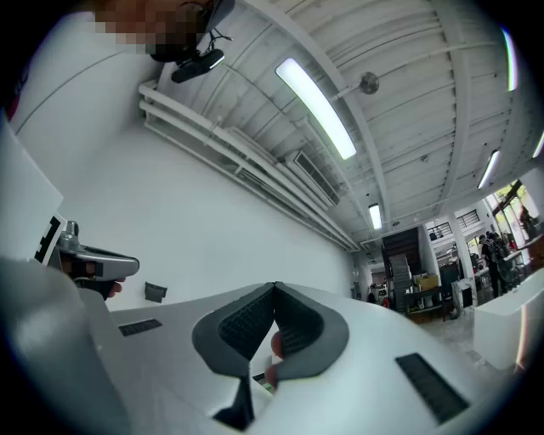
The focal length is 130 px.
does the point at (223,127) exceed 3 m in distance from the camera
No

Looking at this photo, what's the depth of the point at (242,270)? No need to be exact.
It's about 1.3 m away.

I need the actual distance from the point at (253,204) to the point at (191,128), not the on-screen one. No need to be exact.
~1.2 m

